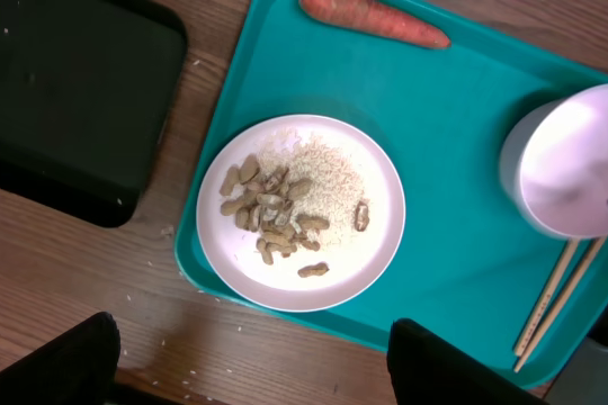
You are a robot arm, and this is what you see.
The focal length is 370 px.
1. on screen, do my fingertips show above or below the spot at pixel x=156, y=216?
Below
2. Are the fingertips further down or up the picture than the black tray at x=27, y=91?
Down
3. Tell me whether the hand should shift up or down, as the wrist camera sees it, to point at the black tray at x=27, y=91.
Up
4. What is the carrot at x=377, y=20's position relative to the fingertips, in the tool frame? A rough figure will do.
Right 10 centimeters, up 8 centimeters and forward 24 centimeters
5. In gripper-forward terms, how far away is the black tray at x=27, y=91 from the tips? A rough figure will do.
Roughly 26 centimeters
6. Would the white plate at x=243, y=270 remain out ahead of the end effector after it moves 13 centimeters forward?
Yes
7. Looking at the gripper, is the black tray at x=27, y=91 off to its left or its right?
Left
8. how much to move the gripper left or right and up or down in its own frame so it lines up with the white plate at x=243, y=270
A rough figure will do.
Left 1 centimeter and down 15 centimeters
